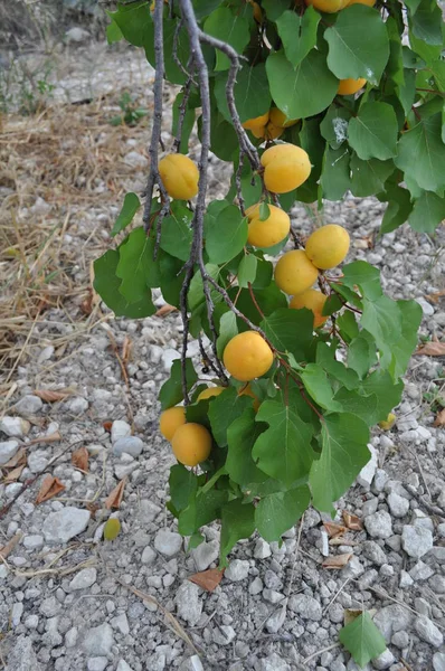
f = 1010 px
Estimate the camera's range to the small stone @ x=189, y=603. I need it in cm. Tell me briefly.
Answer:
The camera is separated from the small stone @ x=189, y=603 by 116.5 cm.
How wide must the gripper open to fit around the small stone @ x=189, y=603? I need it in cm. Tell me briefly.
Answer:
The real-world width of the small stone @ x=189, y=603 is close to 2.9 cm.
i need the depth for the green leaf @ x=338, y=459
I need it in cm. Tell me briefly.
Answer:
From the viewpoint of this photo, the green leaf @ x=338, y=459 is 88.2 cm away.
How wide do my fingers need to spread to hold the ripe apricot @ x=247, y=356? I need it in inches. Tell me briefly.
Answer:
Edge to edge, the ripe apricot @ x=247, y=356 spans 1.5 in.
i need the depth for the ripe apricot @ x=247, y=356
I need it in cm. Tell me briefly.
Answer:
The distance between the lens and the ripe apricot @ x=247, y=356 is 81.9 cm.
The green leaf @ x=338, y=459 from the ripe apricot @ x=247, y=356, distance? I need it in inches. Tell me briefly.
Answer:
Straight-line distance, the green leaf @ x=338, y=459 to the ripe apricot @ x=247, y=356: 5.4 in.
